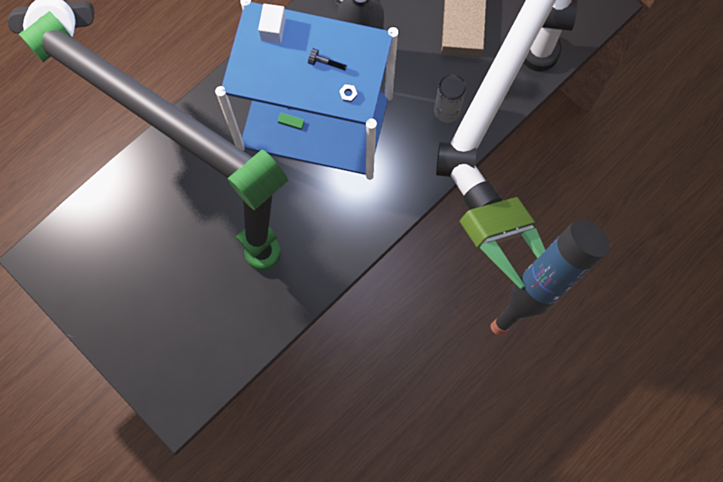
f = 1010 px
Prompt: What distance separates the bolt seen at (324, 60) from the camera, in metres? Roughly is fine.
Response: 1.8m.

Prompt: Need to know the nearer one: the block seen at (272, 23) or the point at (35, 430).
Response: The block seen at (272, 23).

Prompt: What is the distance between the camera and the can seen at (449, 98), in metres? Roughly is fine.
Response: 1.9m.

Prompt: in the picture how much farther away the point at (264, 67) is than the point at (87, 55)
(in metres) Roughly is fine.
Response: 0.3m.

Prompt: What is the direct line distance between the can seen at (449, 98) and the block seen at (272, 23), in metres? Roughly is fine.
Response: 0.4m.

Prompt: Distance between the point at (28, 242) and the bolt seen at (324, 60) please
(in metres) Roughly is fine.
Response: 0.7m.

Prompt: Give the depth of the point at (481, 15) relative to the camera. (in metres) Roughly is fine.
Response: 2.1m.

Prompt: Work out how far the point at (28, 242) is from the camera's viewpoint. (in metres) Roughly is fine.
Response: 2.0m.

